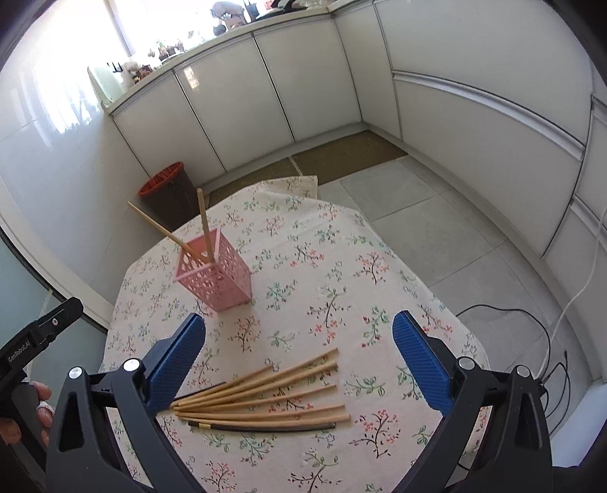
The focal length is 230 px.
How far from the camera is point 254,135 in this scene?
1.081 m

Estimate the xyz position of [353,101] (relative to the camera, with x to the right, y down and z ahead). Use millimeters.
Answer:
(289, -799, 1042)

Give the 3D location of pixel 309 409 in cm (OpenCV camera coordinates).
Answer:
(1.1, 17.6, 21.6)

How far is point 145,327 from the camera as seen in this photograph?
37.8cm

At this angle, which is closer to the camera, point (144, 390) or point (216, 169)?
point (144, 390)

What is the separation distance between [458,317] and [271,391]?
1.510ft

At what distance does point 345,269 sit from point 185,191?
90.5 cm

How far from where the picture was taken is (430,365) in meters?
0.070

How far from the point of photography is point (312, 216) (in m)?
0.434

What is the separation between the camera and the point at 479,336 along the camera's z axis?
397mm

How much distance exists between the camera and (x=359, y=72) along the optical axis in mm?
847

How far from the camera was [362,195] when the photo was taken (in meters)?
0.841

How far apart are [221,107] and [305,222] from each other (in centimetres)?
89.7

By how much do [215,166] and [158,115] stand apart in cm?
43.1

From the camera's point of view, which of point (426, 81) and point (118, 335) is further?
point (426, 81)

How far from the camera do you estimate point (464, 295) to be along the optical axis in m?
0.475

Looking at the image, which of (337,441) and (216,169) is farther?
(216,169)
